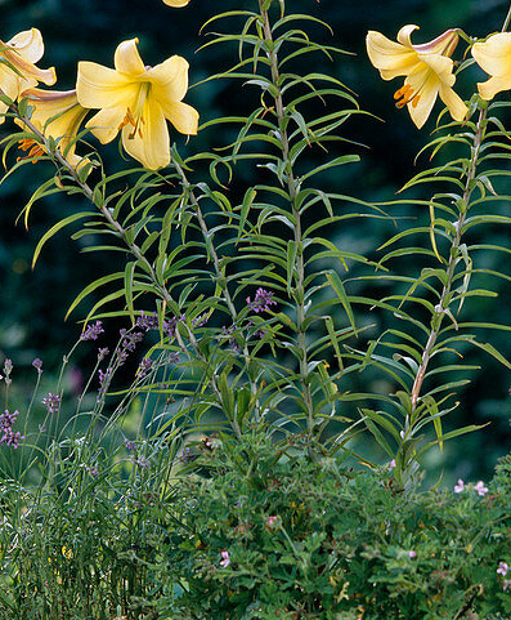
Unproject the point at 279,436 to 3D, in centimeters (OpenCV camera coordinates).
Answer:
(5, 24, 301)

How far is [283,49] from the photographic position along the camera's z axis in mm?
7427

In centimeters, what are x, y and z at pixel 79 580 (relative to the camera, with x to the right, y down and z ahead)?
(-32, 49, 286)

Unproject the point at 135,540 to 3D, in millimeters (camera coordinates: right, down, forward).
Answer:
(-216, 413, 2860)

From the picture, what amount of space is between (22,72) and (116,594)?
93 cm

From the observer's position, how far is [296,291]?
2838 mm

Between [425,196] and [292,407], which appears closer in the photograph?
[292,407]

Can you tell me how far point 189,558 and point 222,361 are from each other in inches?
16.1

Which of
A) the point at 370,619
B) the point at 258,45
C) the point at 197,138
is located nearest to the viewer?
the point at 370,619

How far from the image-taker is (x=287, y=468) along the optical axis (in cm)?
260

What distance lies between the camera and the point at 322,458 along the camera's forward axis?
105 inches

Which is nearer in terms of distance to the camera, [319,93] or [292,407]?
[319,93]

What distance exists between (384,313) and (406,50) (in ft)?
16.7

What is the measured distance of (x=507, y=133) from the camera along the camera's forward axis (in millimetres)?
2780

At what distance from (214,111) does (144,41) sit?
1.70ft

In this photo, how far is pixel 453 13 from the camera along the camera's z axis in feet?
28.8

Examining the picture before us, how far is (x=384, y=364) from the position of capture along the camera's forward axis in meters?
2.83

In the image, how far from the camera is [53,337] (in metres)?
7.95

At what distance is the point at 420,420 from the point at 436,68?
62 cm

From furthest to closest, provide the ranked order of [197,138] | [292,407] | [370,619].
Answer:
1. [197,138]
2. [292,407]
3. [370,619]

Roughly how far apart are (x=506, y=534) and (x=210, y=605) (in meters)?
0.49

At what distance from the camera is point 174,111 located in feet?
8.60
